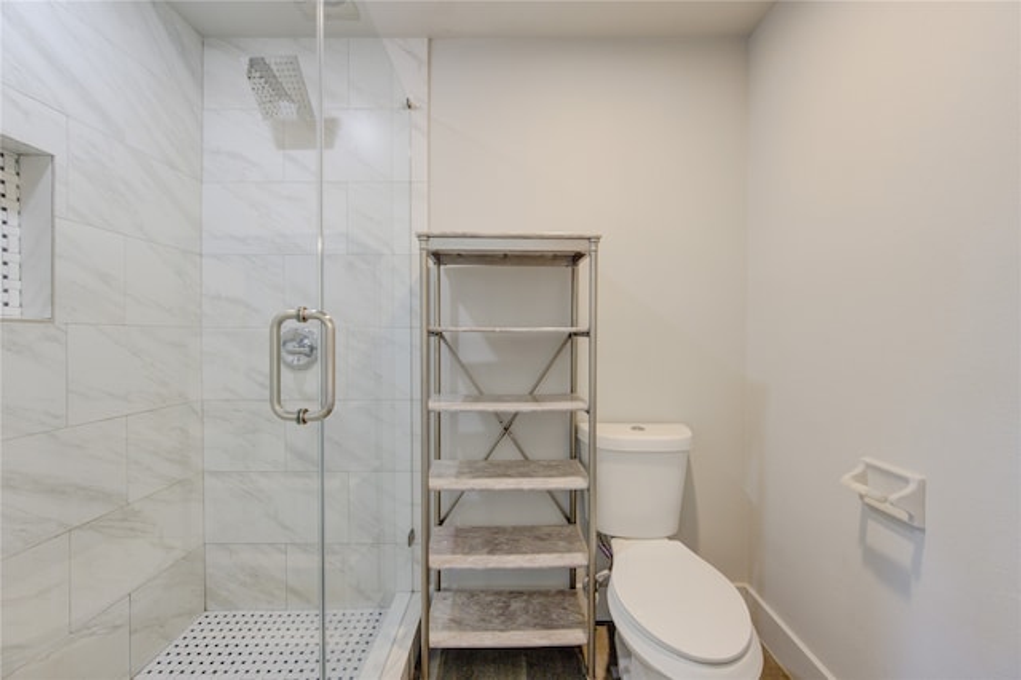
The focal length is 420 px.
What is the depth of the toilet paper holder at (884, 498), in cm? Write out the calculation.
Edge pixels: (843, 475), (925, 511)
True size ≈ 22.5 cm
Size in the image = sqrt((925 - 843)^2 + (511 - 475)^2) = 90 px
Depth = focal length * true size / size in the image = 420 * 22.5 / 90 = 105.0 cm
